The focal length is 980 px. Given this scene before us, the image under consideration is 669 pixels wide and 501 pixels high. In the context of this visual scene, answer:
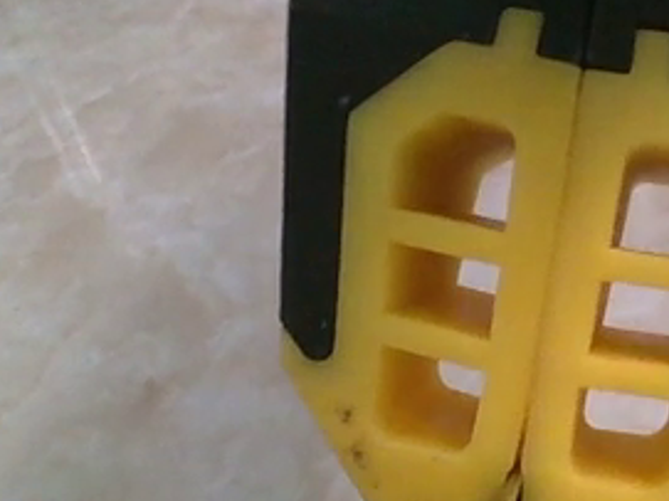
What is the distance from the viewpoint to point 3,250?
448 mm

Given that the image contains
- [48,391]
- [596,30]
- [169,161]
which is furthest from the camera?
[169,161]

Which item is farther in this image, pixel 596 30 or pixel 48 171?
pixel 48 171

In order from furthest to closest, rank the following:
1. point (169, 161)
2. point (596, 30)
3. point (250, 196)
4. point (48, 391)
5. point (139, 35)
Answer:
point (139, 35) → point (169, 161) → point (250, 196) → point (48, 391) → point (596, 30)

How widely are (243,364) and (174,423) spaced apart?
0.032 metres

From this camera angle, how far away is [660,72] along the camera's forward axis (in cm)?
7.6

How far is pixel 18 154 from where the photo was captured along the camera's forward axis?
512mm

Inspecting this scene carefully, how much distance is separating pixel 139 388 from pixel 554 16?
30.3 centimetres

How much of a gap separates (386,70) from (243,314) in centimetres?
29.9

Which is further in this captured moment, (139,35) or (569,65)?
(139,35)

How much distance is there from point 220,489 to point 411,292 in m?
0.237

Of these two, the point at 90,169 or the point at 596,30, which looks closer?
the point at 596,30

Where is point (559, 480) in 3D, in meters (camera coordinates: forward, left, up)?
(0.092, -0.022, -0.022)

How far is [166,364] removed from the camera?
1.205 feet

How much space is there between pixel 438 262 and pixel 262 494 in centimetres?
23.0

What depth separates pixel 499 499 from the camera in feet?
0.311

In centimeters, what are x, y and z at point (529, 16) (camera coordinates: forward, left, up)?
(8.0, -1.6, 2.0)

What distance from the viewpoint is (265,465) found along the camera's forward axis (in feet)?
1.047

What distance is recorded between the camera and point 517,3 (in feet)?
0.262

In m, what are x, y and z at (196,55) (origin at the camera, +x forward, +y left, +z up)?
(0.556, 0.075, 0.109)

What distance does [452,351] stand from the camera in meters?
0.092

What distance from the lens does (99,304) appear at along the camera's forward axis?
1.321ft

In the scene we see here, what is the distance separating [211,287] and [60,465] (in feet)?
0.291
